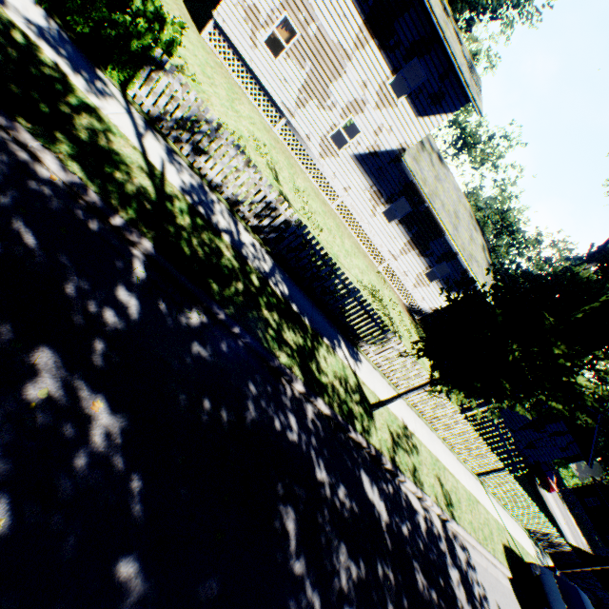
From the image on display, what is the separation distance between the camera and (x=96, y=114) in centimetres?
564

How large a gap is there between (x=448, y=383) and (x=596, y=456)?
80919 millimetres

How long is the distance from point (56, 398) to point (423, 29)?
59.4 ft

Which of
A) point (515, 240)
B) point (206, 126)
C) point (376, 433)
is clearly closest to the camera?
point (206, 126)

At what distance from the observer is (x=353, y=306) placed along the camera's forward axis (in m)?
9.41

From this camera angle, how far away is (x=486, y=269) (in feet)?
22.1

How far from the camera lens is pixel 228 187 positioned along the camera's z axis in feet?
28.5

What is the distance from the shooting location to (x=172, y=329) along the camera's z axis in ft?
15.5

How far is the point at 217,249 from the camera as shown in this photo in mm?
6527

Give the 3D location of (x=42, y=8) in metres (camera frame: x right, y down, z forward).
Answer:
(-5.13, -5.79, 5.95)

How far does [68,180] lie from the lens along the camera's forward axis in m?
4.48

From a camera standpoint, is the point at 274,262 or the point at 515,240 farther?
the point at 515,240

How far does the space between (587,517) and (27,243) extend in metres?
73.0

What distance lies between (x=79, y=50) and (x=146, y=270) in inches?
206

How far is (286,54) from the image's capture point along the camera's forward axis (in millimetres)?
14203

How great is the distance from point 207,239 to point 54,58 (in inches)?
160

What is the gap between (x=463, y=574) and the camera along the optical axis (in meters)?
8.24

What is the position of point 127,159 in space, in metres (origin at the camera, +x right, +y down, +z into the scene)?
(-3.31, -2.71, 5.69)

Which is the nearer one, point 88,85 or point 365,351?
point 88,85

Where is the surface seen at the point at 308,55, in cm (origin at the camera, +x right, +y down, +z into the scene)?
(20, -1155, 1413)

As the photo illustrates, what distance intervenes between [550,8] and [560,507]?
50.3 metres

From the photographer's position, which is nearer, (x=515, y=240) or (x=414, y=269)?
(x=414, y=269)

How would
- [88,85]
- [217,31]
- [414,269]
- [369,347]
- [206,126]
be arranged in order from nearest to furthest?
[88,85] → [206,126] → [369,347] → [217,31] → [414,269]
